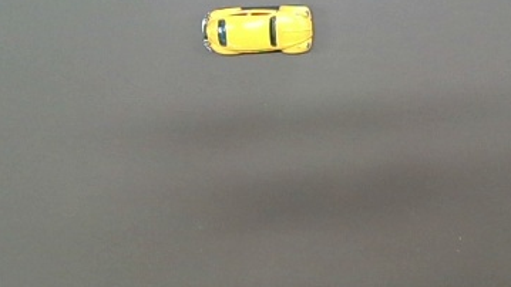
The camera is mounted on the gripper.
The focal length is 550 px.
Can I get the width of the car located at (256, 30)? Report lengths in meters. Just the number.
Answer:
0.045
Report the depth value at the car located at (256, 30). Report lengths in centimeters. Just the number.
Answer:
53.6
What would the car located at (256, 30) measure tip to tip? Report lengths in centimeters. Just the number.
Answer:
10.9
